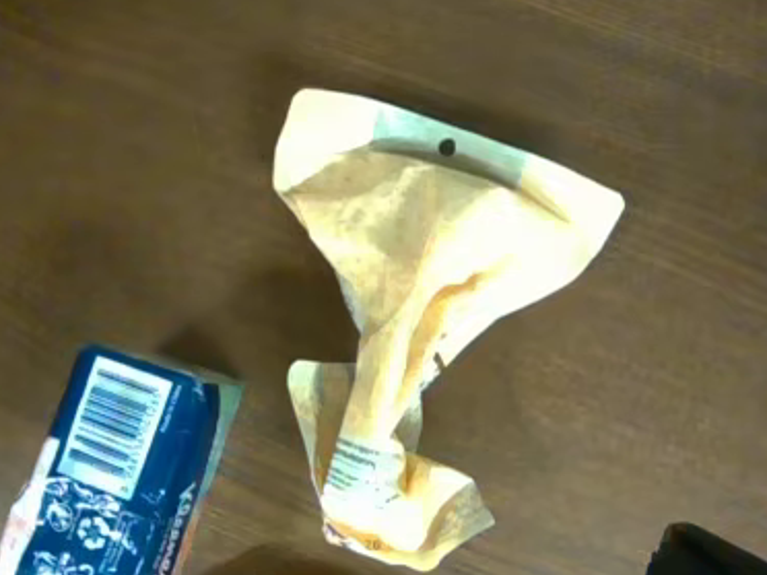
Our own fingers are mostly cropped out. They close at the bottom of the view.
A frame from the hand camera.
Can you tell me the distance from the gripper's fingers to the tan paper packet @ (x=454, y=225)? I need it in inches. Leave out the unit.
7.7
